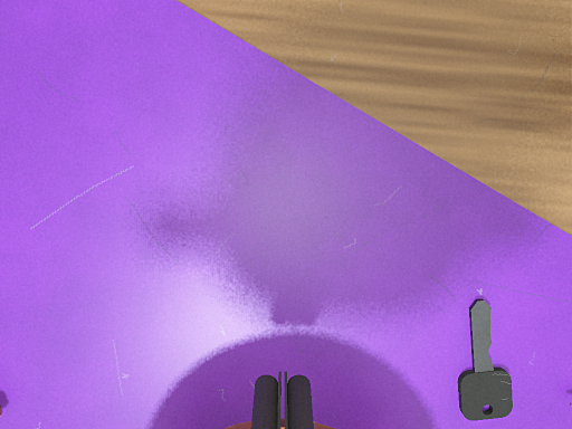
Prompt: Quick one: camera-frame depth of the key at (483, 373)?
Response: 7.1 in.

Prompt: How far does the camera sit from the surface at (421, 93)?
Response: Roughly 6.6 in.

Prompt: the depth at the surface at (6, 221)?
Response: Estimated at 6.8 in.

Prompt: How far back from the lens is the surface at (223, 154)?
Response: 6.7 in from the camera.

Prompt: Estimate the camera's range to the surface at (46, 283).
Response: Close to 6.9 in.

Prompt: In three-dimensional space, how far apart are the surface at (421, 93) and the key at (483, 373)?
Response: Close to 4.0 in.

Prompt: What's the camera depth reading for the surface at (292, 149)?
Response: 6.7 in from the camera.

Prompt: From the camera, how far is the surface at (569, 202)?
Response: About 6.8 in from the camera.

